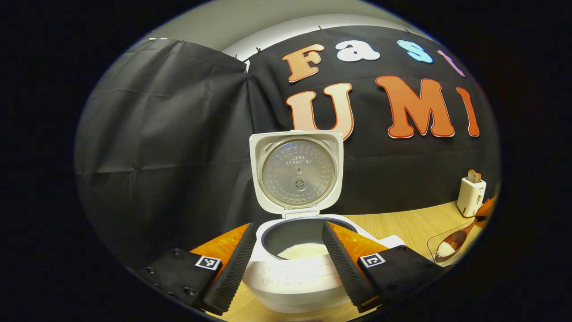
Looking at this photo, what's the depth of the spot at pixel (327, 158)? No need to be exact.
~36cm
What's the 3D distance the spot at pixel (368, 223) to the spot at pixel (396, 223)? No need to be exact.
~13cm
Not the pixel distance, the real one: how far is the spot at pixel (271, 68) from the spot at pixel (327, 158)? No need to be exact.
~87cm
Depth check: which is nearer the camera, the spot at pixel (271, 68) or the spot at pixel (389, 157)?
the spot at pixel (389, 157)
